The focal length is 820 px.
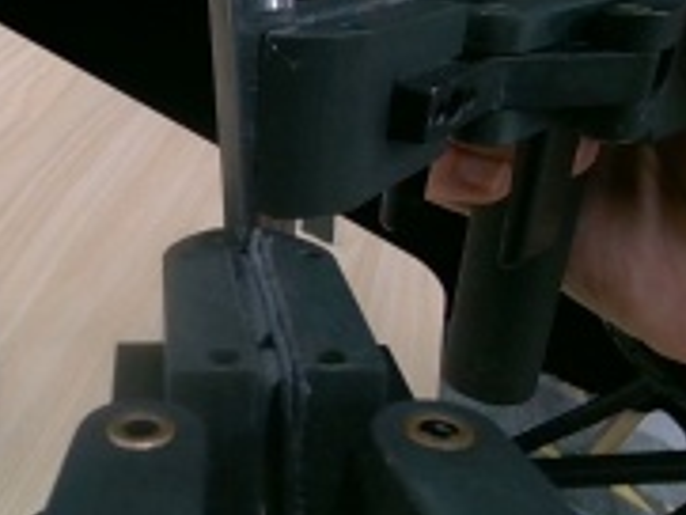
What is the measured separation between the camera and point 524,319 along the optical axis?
0.21 metres

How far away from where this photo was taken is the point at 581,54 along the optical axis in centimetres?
14.1

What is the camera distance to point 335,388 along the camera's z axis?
81 mm

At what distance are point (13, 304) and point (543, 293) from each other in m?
0.21

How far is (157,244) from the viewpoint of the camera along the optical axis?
394 millimetres

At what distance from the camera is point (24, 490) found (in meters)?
0.26

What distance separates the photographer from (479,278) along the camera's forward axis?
213mm

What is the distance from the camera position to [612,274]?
22.1 centimetres

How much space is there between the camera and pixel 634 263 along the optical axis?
0.22m

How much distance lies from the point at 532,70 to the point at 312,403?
0.08 meters

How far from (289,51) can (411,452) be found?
4.5 cm

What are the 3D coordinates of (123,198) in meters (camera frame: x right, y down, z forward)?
(-0.111, -0.030, 0.405)

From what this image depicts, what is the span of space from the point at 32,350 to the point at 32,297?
0.03 meters

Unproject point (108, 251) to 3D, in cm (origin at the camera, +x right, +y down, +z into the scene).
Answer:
(-10.9, -0.3, 36.9)

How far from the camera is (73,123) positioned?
430mm

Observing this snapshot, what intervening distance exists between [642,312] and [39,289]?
22.2 cm

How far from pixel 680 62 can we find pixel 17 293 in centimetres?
25.3

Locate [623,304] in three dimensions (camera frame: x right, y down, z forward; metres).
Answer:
(0.068, 0.012, 0.227)
